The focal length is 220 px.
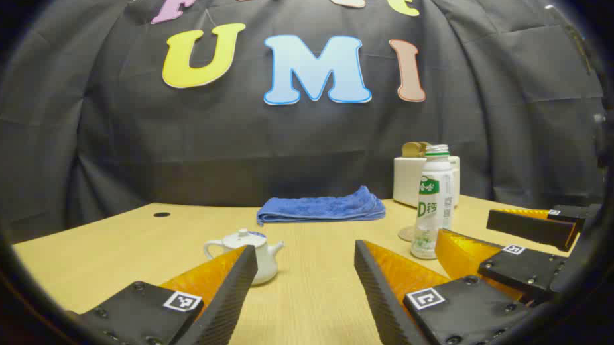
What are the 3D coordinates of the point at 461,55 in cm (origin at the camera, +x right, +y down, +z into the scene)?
(55.8, -45.1, 48.8)

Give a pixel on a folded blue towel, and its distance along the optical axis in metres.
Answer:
(321,206), 0.561 metres

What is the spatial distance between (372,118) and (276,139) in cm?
30.6

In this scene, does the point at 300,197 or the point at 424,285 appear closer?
the point at 424,285

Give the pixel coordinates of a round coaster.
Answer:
(404,234)

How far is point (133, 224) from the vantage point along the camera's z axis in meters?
0.426

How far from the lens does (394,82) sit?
60.4 centimetres

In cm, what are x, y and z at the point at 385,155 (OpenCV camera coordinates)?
(24.6, -5.8, 62.8)

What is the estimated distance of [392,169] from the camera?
63.4 centimetres

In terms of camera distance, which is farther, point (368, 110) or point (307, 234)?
point (368, 110)

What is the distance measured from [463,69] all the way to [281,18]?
2.247ft

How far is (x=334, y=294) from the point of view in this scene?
0.227 metres

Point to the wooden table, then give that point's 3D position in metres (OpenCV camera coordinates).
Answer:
(306,316), at (0.001, 0.185, 0.187)

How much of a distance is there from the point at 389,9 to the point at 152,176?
47.21 inches

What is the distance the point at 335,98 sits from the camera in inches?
23.48

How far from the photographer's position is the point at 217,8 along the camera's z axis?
55.2 cm

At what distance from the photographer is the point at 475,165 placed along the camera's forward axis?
1.800 ft

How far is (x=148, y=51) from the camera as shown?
0.558 m

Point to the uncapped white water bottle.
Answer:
(432, 203)

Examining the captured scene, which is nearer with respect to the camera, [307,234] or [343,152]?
[307,234]

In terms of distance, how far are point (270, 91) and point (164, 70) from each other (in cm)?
44.3

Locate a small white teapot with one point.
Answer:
[264,256]
